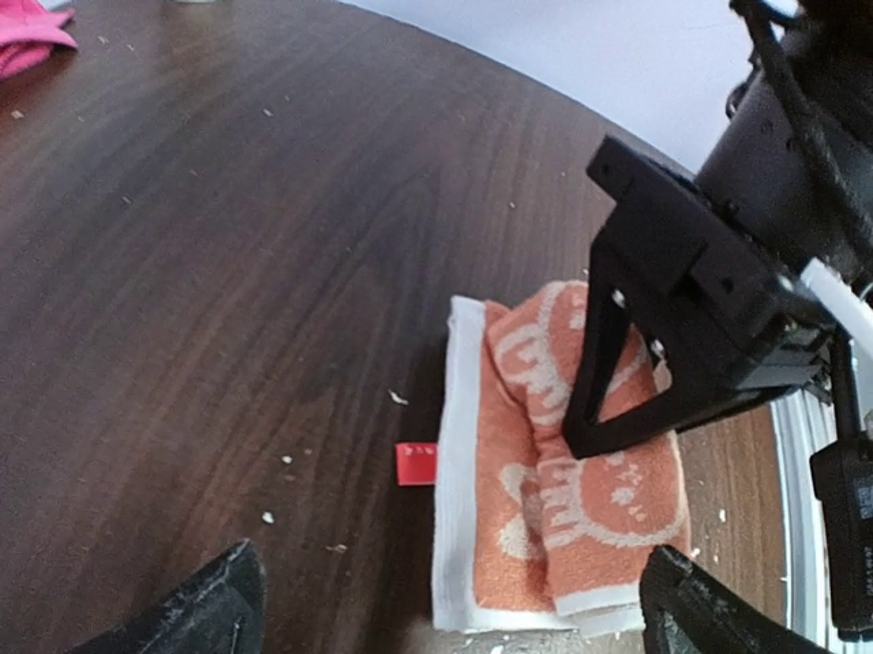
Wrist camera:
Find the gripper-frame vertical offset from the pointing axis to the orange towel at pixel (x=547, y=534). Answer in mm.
Down 30 mm
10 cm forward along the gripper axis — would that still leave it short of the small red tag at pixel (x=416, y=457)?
Nope
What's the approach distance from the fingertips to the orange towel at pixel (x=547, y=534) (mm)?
39 mm
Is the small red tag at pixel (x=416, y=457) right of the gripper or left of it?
Left
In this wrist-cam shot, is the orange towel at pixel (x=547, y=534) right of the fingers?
Yep
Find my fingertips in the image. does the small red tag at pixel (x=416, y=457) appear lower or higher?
Higher
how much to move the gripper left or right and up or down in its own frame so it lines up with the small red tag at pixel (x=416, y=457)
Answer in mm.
Left 14 mm / down 21 mm
